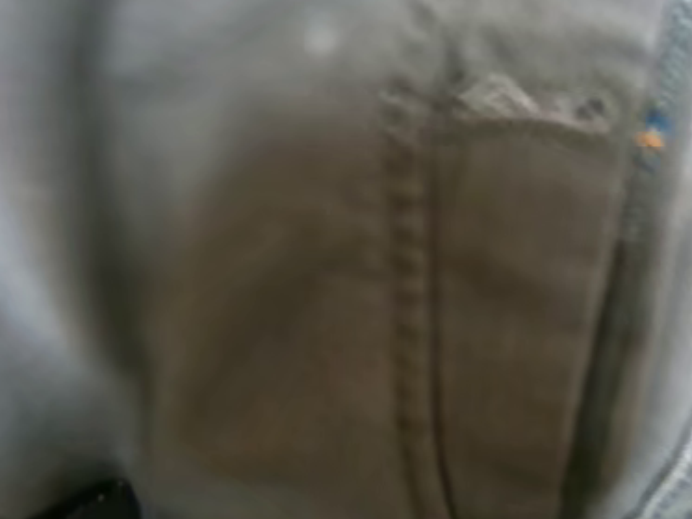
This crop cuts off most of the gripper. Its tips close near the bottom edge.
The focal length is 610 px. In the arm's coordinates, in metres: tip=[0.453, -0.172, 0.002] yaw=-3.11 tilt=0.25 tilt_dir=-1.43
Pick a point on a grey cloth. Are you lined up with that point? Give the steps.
Grey cloth: at (230, 193)
Going straight down, the gripper lands at: (418, 516)
Offset right in the image ≈ -0.028 m
Offset up in the image ≈ 0.050 m
Image right, in the arm's axes = (cos(yaw), sin(yaw)) = (cos(-3.11), sin(-3.11)) = (-1.000, -0.032)
Image up, in the arm's axes = (-sin(yaw), cos(yaw)) = (0.032, -1.000)
Move = offset right * image right + offset up * image up = -0.028 * (-1.000, -0.032) + 0.050 * (0.032, -1.000) = (0.030, -0.049) m
Goal = tip + move = (0.453, -0.172) + (0.030, -0.049) = (0.483, -0.221) m
Length of the move = sqrt(0.030^2 + (-0.049)^2) = 0.057 m
Lined up (within 0.02 m)? 0.057 >= 0.02, so no
